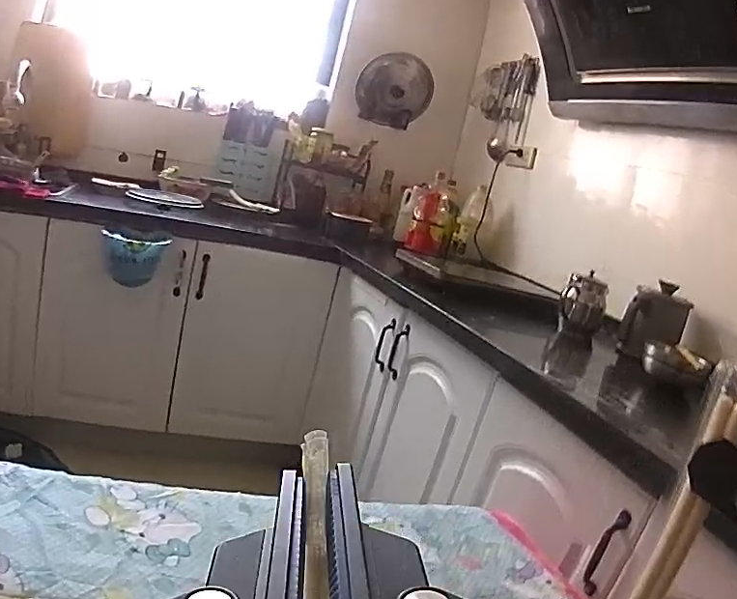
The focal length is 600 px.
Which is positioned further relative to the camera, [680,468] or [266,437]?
[266,437]

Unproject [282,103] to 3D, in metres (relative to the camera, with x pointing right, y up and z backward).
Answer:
(-0.306, 0.731, -2.122)

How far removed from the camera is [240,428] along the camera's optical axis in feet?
5.700

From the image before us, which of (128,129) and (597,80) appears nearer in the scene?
(597,80)

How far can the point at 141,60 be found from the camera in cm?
191.6

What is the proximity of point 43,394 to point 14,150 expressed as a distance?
80.0 cm

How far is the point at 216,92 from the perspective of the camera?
204.1cm

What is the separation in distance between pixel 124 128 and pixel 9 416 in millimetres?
1047

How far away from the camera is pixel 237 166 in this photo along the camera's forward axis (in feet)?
6.687

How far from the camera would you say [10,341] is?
1416mm

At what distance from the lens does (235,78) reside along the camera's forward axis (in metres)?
2.054

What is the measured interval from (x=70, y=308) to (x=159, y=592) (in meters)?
1.218

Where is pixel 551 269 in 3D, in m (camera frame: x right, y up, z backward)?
(0.540, 0.095, -1.706)

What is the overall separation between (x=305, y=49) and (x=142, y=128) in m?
0.682

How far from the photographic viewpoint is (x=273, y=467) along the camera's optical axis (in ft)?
5.586

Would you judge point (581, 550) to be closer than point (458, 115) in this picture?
Yes

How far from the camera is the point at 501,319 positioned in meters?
1.194

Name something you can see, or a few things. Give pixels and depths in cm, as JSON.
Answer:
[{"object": "slanted range hood", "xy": [656, 16], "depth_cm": 114.8}]
